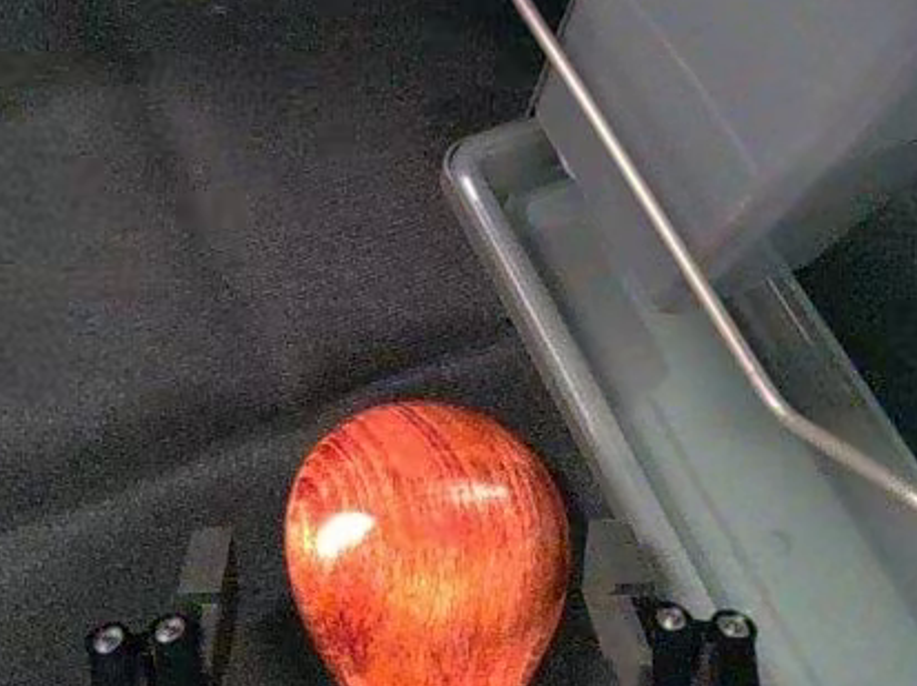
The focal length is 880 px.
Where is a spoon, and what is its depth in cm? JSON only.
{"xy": [414, 582], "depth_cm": 17.5}
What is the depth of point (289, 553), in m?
0.188
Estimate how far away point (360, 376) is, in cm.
22.3
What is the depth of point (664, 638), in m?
0.132
